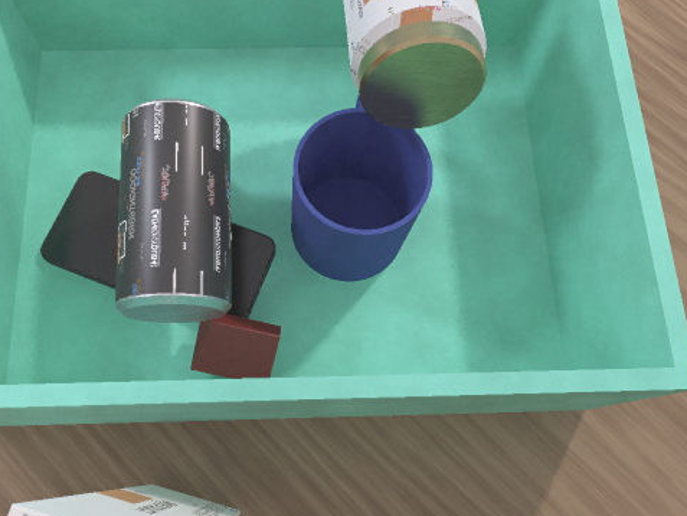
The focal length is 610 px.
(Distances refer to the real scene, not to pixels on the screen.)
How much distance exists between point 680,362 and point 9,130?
0.431 meters

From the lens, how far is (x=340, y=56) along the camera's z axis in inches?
19.55

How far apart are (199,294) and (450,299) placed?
0.626 feet

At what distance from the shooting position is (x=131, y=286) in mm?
322

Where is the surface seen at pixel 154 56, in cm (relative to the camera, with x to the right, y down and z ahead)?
(-15.0, -15.9, 48.1)

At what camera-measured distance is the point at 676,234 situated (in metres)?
0.475

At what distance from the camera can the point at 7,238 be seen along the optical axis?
15.79 inches

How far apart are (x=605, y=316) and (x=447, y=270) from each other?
4.30 inches

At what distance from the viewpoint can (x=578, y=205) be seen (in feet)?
1.351

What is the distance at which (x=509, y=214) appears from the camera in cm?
46.5

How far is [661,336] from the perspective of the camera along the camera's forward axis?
325 mm

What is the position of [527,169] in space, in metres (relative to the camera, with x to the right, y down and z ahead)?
(0.138, -0.066, 0.478)

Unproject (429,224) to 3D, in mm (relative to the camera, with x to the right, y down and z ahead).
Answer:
(62, -24, 456)

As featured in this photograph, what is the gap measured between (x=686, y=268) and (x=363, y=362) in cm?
24.8

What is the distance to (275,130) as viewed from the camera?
470 mm

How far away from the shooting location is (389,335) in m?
0.426
